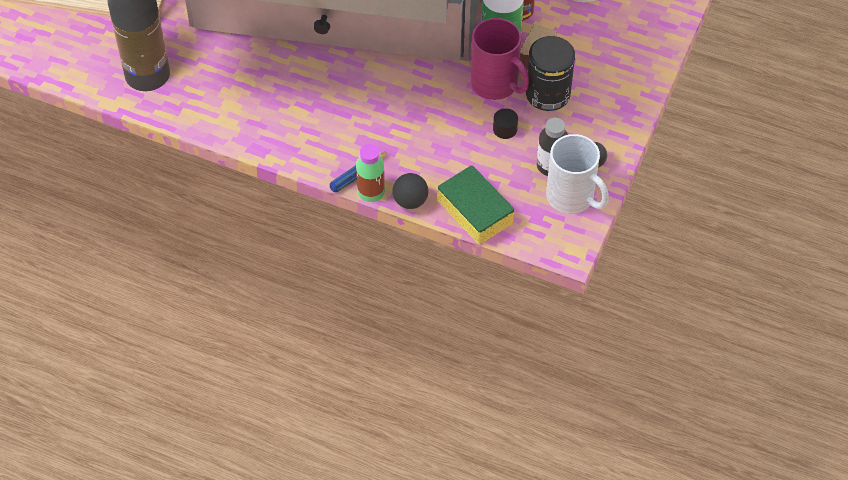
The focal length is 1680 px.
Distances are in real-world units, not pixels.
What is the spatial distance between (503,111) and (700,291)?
855 mm

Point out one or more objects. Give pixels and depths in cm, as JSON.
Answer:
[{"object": "can", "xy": [550, 73], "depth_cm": 268.2}, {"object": "mug", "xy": [497, 59], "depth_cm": 269.4}]

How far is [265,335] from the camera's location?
3.339m

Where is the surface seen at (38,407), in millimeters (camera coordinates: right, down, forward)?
(-746, 324, 3249)

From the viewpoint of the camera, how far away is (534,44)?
2.703 m

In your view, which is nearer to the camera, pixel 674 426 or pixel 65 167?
pixel 674 426

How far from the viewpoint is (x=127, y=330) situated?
3.345 metres

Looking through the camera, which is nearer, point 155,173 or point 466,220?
point 466,220

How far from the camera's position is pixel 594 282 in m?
3.409

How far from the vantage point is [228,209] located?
350.8 centimetres

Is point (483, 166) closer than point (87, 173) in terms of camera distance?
Yes

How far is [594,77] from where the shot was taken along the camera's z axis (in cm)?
280.7

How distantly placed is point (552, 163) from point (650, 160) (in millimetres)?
1040

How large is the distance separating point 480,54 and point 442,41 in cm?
10.3

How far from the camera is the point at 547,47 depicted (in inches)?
106.29

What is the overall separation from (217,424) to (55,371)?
0.345m

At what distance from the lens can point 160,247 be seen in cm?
345.5

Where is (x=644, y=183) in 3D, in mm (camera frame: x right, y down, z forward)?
(465, -119, 3546)
